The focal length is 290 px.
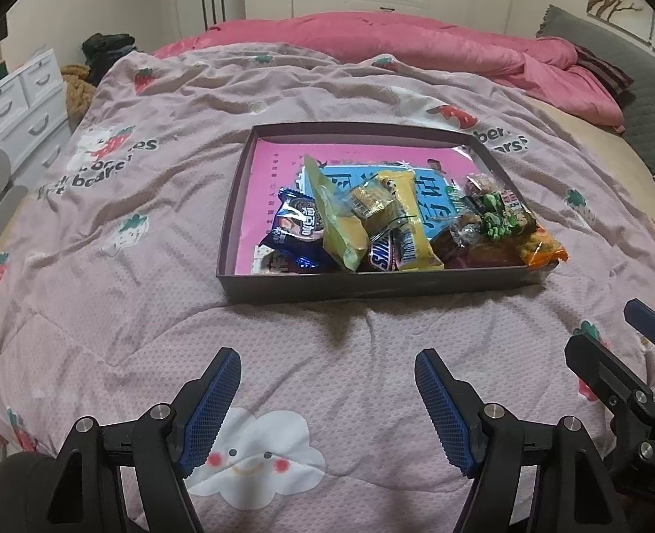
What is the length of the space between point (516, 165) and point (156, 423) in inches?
17.81

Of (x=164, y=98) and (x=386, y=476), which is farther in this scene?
(x=164, y=98)

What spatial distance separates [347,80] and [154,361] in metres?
0.50

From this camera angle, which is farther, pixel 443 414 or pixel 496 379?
pixel 496 379

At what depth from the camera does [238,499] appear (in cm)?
13.3

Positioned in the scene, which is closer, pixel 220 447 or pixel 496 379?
pixel 220 447

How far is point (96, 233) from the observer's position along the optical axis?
10.05 inches

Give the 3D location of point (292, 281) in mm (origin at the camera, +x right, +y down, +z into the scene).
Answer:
(-24, 10, 197)

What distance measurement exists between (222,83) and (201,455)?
581 mm

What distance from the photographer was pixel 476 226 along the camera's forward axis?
0.706 feet

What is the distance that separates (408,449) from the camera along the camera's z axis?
6.13 inches

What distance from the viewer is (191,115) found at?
0.37 meters

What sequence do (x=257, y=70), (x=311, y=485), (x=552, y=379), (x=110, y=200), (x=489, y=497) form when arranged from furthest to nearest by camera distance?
(x=257, y=70) → (x=110, y=200) → (x=552, y=379) → (x=311, y=485) → (x=489, y=497)

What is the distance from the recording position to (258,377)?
179 millimetres

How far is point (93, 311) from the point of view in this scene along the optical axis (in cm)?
19.5

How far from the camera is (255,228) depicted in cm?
25.5

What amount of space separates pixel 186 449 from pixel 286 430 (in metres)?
0.12

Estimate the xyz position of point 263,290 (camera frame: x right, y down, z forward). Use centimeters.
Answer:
(-4.6, 1.7, 20.4)

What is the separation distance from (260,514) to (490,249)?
26.9 centimetres

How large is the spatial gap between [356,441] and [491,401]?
102mm

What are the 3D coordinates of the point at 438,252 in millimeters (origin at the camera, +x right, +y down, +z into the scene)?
(91, -12, 228)

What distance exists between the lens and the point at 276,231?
0.22 metres

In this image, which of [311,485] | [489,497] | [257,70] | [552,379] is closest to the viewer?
[489,497]
